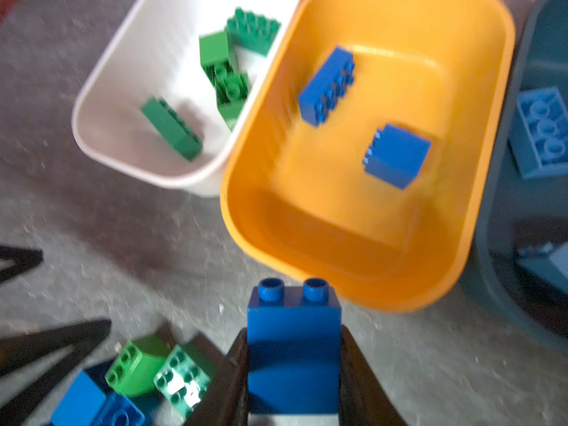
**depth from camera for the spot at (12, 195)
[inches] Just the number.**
12

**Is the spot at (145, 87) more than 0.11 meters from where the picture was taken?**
Yes

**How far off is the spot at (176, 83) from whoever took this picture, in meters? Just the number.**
0.29

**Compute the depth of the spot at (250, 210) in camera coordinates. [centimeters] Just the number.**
20

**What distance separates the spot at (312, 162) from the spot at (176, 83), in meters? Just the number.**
0.19

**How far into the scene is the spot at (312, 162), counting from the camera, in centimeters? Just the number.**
23

